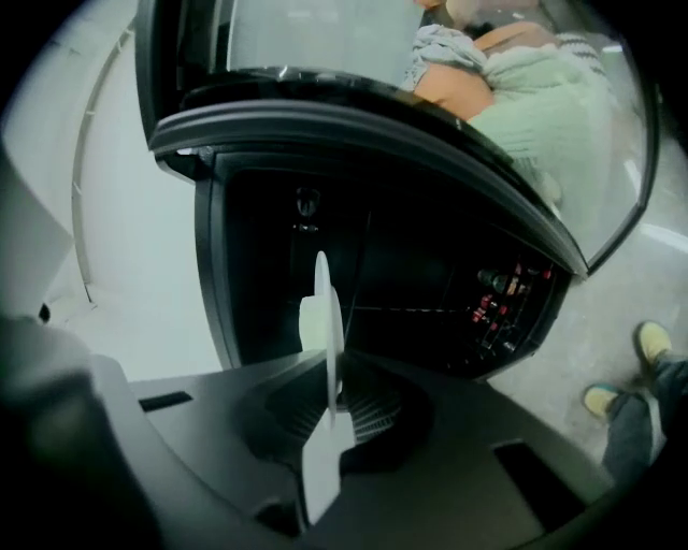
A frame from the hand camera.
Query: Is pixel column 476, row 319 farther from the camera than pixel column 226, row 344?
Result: Yes.
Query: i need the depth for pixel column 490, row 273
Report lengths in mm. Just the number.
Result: 378
